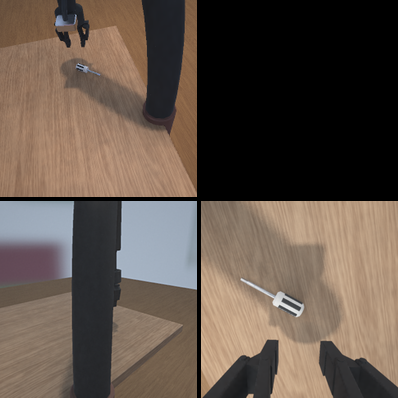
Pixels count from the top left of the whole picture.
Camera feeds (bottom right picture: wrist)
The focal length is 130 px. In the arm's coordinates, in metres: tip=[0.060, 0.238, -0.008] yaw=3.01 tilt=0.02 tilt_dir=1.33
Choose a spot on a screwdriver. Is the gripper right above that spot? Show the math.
Screwdriver: pixel (281, 300)
Going straight down, the gripper lands at: (295, 317)
Error right in the image: about -0.020 m
Error up in the image: about 0.033 m
Image right, in the arm's axes = (cos(yaw), sin(yaw)) = (cos(3.01), sin(3.01)) = (-0.991, 0.131)
Image up, in the arm's axes = (-sin(yaw), cos(yaw)) = (-0.131, -0.991)
Move = error right * image right + error up * image up = -0.020 * (-0.991, 0.131) + 0.033 * (-0.131, -0.991) = (0.015, -0.035) m
Goal = tip + move = (0.060, 0.238) + (0.015, -0.035) = (0.075, 0.203) m
Distance to move = sqrt(0.015^2 + (-0.035)^2) = 0.038 m
Lined up (within 0.02 m)? 0.038 >= 0.02, so no
